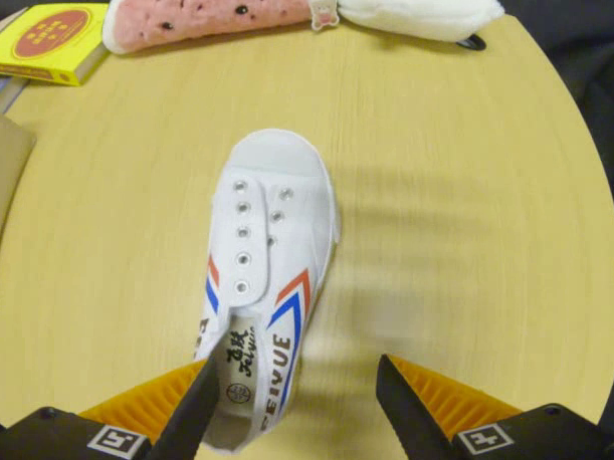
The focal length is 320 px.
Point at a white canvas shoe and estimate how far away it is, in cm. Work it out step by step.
Location: (275, 218)
Edge pixels: (206, 286), (315, 298)
Apparent size = √((315 − 206)² + (298 − 286)²) = 110 px
Physical size ≈ 6.5 cm
Depth = focal length × physical size / apparent size = 320 × 6.5 / 110 = 18.9 cm
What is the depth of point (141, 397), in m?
0.096
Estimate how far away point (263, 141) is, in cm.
22.2
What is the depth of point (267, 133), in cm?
22.4
